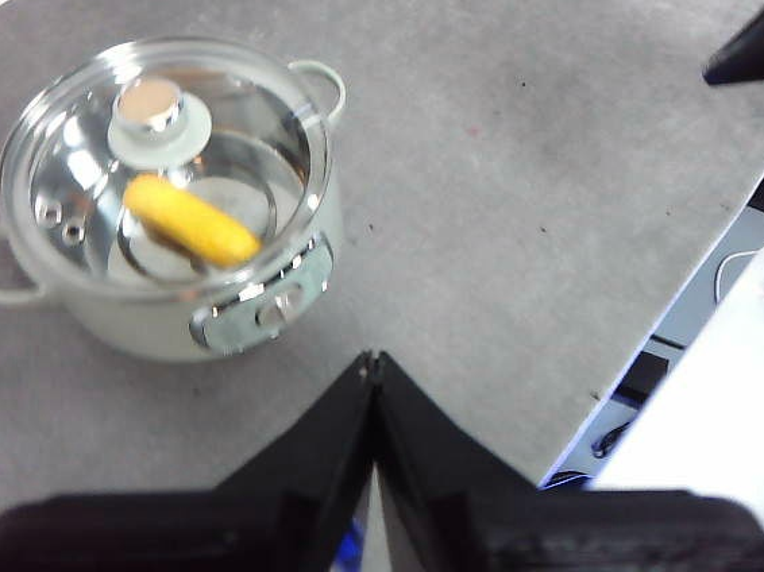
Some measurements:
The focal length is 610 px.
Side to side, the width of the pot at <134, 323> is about 0.259 metres.
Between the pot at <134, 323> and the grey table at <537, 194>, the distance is 0.394 metres.
